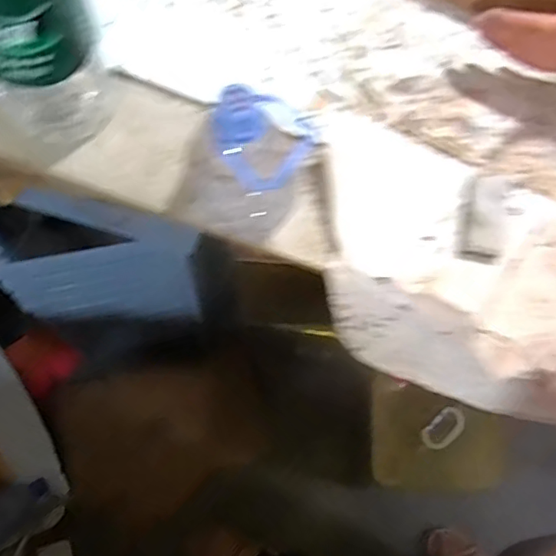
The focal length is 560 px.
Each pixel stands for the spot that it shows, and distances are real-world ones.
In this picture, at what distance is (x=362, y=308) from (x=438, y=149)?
0.163 meters

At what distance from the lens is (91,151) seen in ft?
1.694

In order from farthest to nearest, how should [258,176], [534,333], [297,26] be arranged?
1. [297,26]
2. [258,176]
3. [534,333]

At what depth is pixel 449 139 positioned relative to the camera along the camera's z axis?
0.529 m

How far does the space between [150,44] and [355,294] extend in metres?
0.317

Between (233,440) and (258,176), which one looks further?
(233,440)

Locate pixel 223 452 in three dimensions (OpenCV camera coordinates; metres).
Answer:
(-0.122, 0.394, 1.243)

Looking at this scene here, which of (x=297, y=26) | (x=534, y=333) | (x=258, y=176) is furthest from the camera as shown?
(x=297, y=26)

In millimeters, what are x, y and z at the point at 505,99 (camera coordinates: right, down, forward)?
(223, -174, 557)

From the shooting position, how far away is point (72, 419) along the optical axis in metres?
1.234

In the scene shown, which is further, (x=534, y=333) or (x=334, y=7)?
(x=334, y=7)

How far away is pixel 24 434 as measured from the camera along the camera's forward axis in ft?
3.832

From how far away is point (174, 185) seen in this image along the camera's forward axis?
1.652ft

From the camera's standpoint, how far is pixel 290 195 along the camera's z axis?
503 mm

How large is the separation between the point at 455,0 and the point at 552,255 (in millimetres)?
293

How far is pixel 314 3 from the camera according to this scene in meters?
0.595

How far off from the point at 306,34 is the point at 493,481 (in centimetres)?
81.3

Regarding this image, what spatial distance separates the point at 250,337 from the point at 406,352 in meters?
0.692

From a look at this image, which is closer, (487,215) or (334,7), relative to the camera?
(487,215)

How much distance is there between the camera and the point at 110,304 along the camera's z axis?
98.8cm

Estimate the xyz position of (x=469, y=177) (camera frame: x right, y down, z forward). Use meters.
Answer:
(0.173, -0.089, 0.507)

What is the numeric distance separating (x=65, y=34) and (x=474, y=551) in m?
1.212

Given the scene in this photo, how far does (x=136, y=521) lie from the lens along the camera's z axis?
3.929 ft
